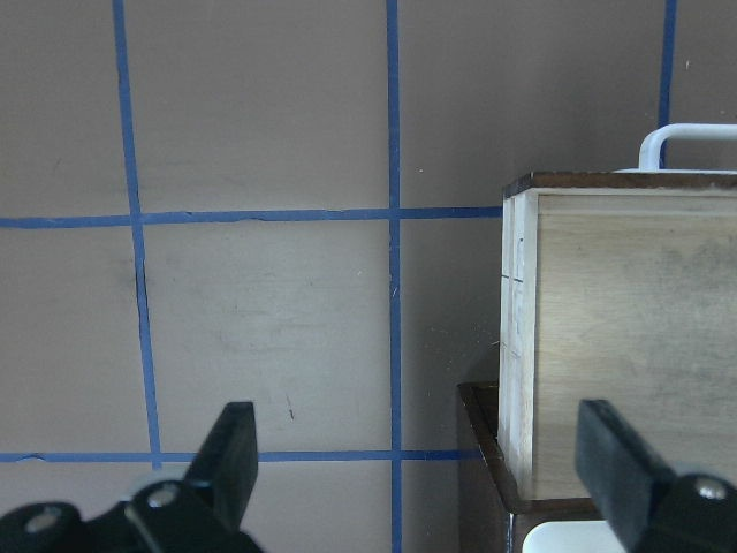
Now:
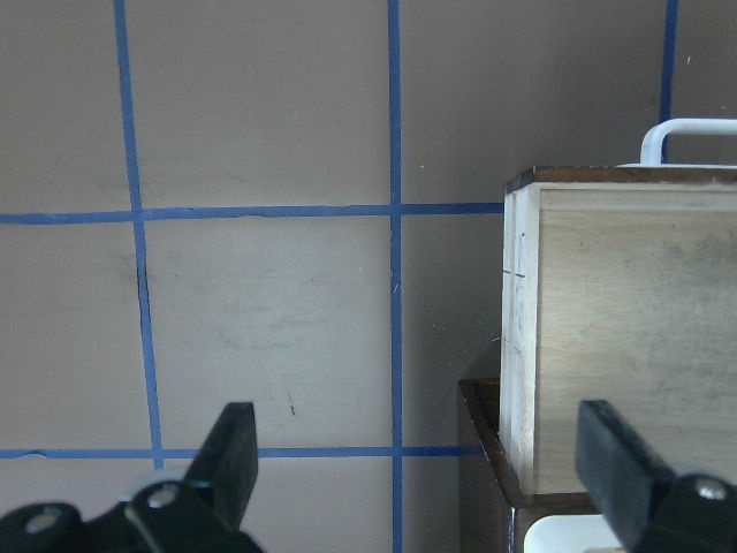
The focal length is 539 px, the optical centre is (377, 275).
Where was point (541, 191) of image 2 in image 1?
[540, 197]
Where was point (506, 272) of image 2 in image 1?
[504, 277]
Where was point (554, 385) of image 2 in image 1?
[553, 389]
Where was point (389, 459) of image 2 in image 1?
[389, 462]
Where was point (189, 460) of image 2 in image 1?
[188, 463]
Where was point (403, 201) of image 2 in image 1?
[402, 205]
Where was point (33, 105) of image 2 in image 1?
[32, 109]
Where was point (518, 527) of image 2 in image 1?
[517, 533]
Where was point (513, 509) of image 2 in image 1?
[511, 515]
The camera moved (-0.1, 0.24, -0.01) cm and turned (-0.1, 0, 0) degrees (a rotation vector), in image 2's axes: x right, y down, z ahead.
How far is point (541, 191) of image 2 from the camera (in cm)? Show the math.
In image 1: (540, 197)
Lens distortion: small
With the camera's turn undone = (540, 197) rotated by (0.1, 0, 0) degrees = (540, 196)
Shift in y = 196 - 191 = 5 px, too small to triangulate
Depth ≈ 32.5 cm
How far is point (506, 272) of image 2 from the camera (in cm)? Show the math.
In image 1: (504, 277)
Lens distortion: small
With the camera's turn undone = (504, 277) rotated by (0.1, 0, 0) degrees = (504, 276)
Shift in y = 276 - 272 = 4 px, too small to triangulate
Depth ≈ 38.4 cm
